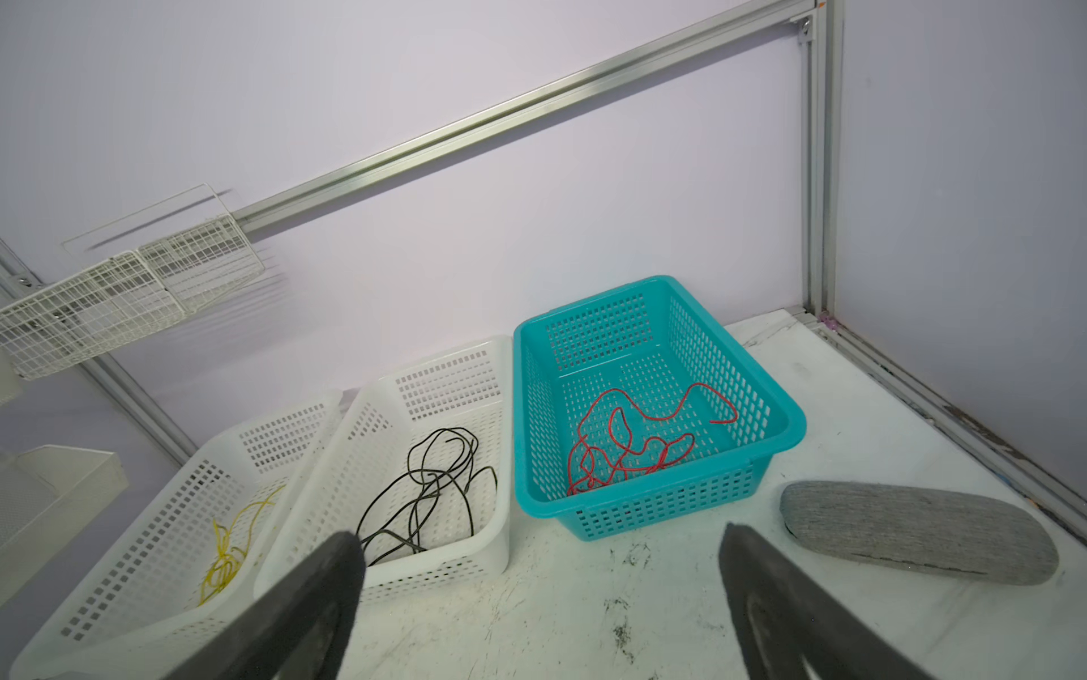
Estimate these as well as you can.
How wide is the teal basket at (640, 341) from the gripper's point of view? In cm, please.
about 26.1 cm

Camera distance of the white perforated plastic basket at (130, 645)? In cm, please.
about 36.6 cm

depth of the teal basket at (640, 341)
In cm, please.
about 63.4 cm

